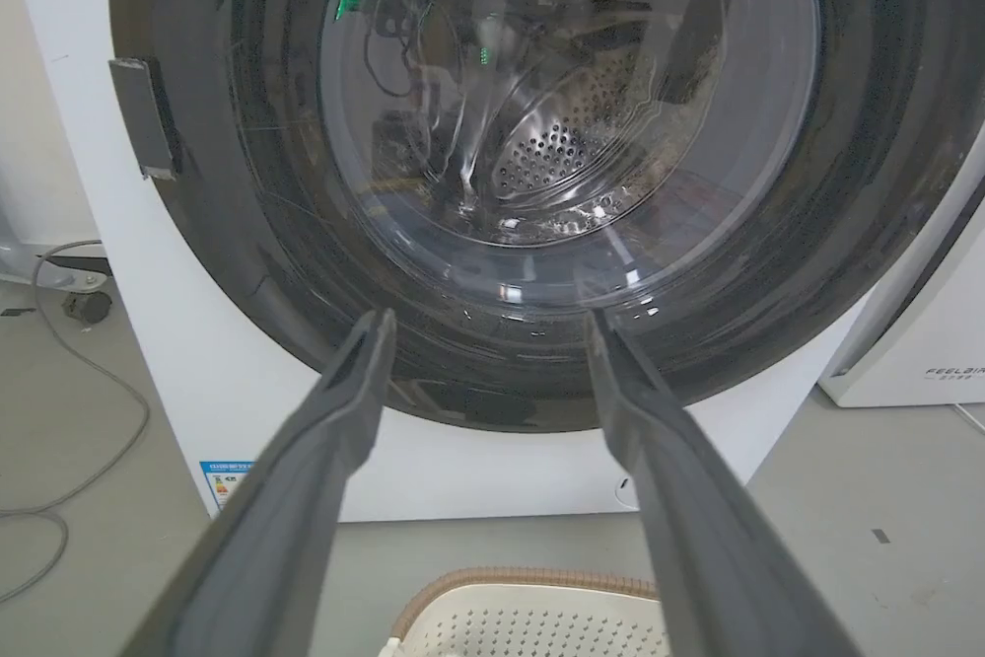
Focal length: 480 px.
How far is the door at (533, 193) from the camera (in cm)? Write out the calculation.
Physical span ≈ 48.9 cm
Edge pixels: (160, 193), (947, 193)
Span in the image = 947 − 160 = 787 px
Depth = focal length × physical span / span in the image = 480 × 48.9 / 787 = 29.8 cm
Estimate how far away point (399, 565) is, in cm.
52.6
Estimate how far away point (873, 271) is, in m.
0.330
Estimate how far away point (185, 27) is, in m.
0.237
